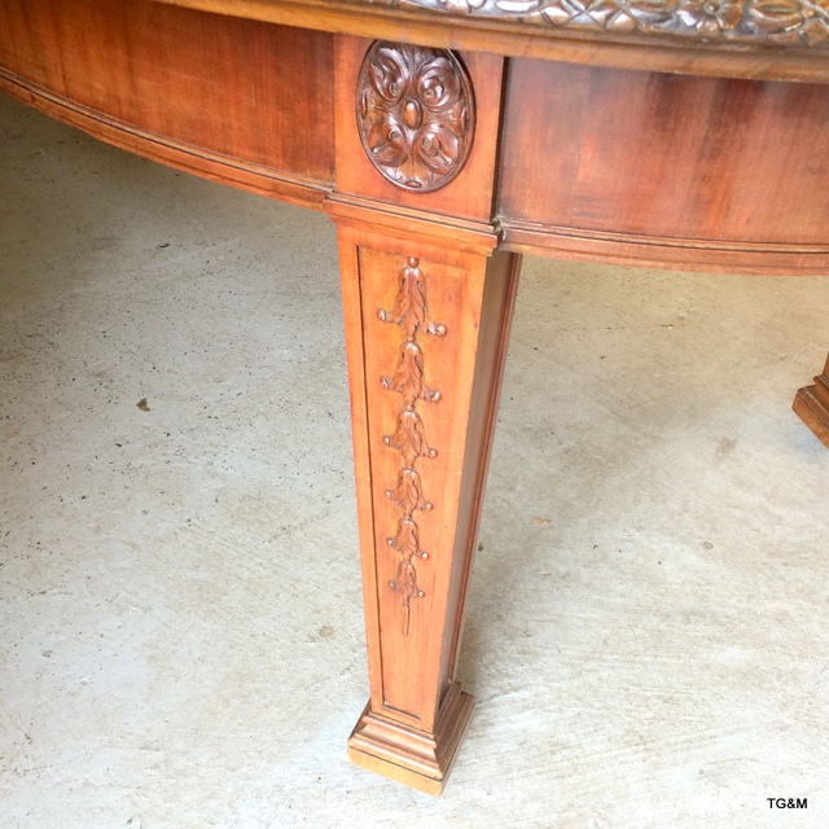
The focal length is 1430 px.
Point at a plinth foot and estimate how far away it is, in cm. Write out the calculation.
Position in the image: (413, 744)
Endpoints: (351, 760), (468, 726)
Apparent size = √((468 - 351)² + (760 - 726)²) = 122 px
Physical size ≈ 12.0 cm
Depth = focal length · physical size / apparent size = 1430 · 12.0 / 122 = 140.7 cm
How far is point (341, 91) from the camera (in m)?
0.932
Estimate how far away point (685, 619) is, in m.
1.621
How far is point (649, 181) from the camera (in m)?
0.914
